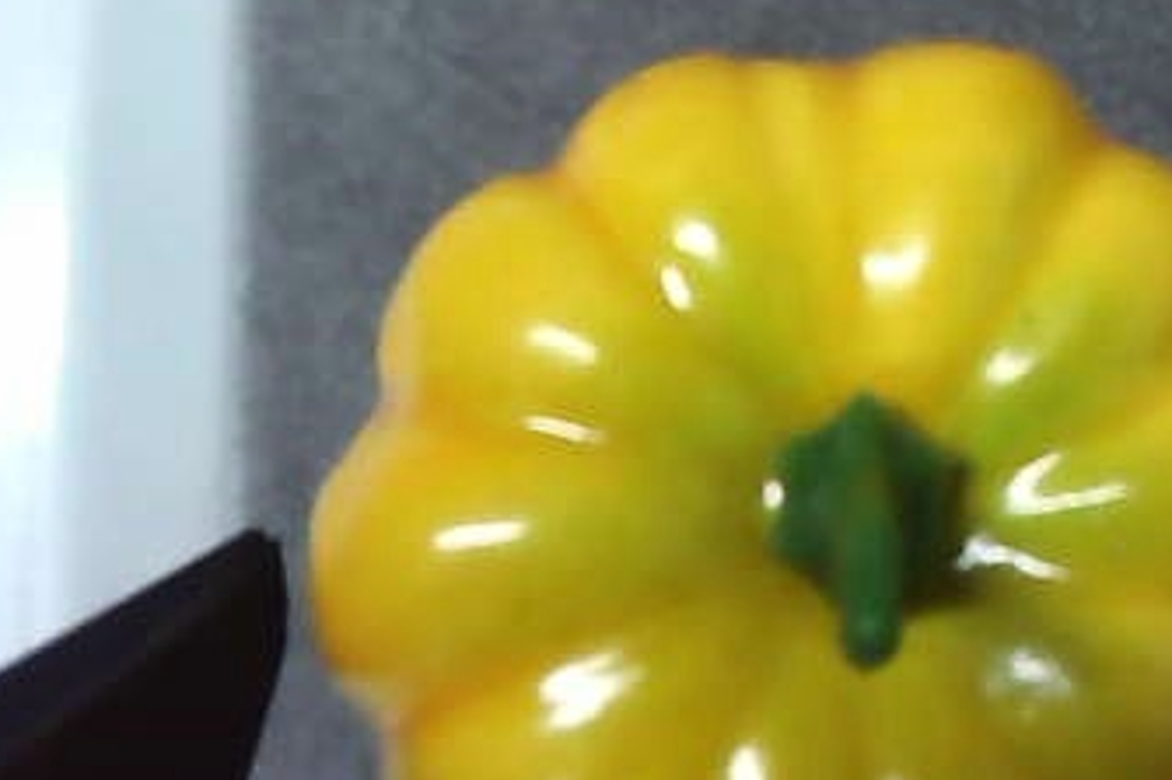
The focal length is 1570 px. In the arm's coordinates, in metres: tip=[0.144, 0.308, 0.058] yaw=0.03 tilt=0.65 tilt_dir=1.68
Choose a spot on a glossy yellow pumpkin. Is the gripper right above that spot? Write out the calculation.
Glossy yellow pumpkin: pixel (827, 540)
Spot straight below the gripper: (831, 580)
Gap right in the image ≈ 0.000 m
Gap up in the image ≈ 0.002 m
Image right, in the arm's axes = (cos(yaw), sin(yaw)) = (cos(0.03), sin(0.03)) = (1.000, 0.030)
Image up, in the arm's axes = (-sin(yaw), cos(yaw)) = (-0.030, 1.000)
Move = gap right * image right + gap up * image up = 0.000 * (1.000, 0.030) + 0.002 * (-0.030, 1.000) = (0.000, 0.002) m
Goal = tip + move = (0.144, 0.308) + (0.000, 0.002) = (0.144, 0.310) m
Length of the move = sqrt(0.000^2 + 0.002^2) = 0.002 m
Lined up (within 0.02 m)? 0.002 < 0.02, so yes
